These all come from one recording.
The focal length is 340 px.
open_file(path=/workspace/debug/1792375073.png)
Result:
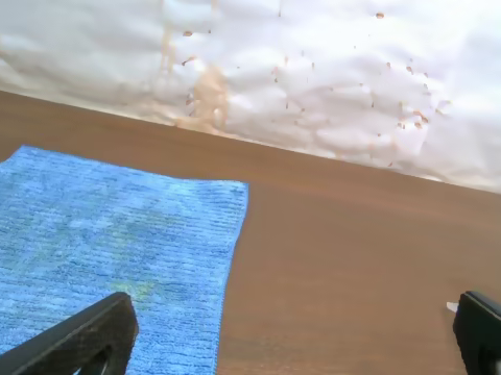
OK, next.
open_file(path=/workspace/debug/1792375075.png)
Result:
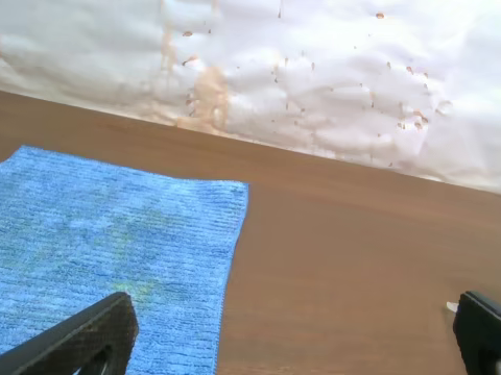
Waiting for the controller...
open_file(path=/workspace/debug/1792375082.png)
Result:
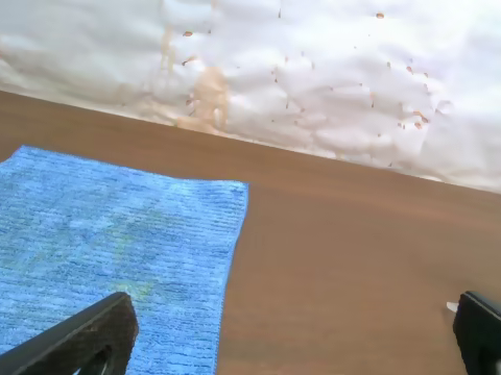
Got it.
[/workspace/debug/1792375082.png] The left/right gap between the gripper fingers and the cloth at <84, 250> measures 8 inches to the left.
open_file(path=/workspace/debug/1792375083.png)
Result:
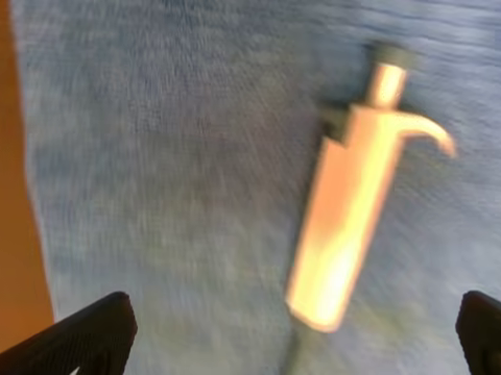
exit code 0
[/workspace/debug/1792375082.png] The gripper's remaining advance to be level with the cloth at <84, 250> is 7 inches.
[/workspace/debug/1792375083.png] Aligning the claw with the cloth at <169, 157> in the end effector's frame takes 3 inches to the left and 0 inches up.
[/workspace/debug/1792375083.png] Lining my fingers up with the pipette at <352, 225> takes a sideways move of 1 inch to the right.
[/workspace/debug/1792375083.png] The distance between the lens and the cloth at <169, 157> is 7 inches.
